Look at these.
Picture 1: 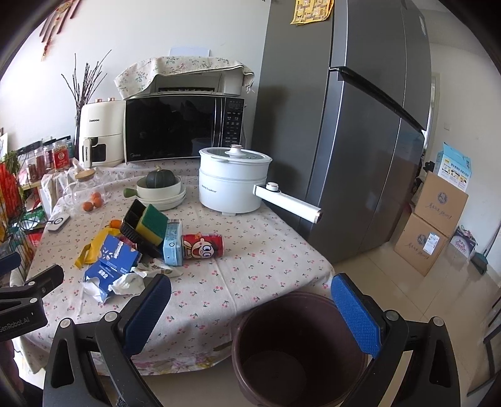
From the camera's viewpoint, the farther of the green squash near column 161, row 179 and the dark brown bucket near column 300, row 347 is the green squash.
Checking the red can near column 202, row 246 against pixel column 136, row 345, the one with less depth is pixel column 136, row 345.
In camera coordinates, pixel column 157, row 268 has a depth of 0.336 m.
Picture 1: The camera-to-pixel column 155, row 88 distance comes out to 0.542 m.
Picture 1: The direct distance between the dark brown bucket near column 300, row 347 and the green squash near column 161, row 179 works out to 0.654 m.
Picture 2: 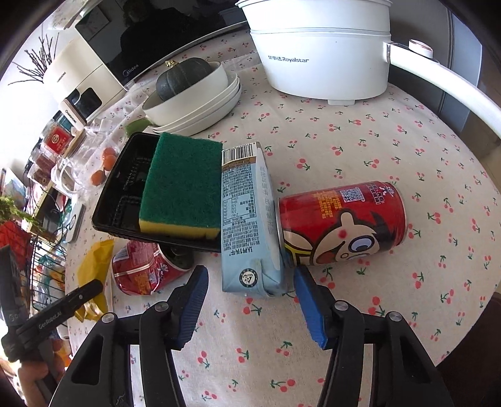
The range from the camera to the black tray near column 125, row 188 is 0.137 m.
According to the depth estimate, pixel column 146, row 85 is 0.322 m from the camera.
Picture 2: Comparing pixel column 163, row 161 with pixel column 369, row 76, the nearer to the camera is pixel column 163, row 161.
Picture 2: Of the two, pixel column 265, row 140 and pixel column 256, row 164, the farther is pixel column 265, row 140.
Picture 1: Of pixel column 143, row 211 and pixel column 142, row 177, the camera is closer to pixel column 143, row 211.
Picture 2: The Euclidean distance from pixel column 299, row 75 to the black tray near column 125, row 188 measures 0.244 m.
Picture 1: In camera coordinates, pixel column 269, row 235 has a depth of 0.520 m.
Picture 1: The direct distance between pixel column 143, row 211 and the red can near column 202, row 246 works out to 0.174 m.
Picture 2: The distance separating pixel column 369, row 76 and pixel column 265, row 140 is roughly 0.176 m.
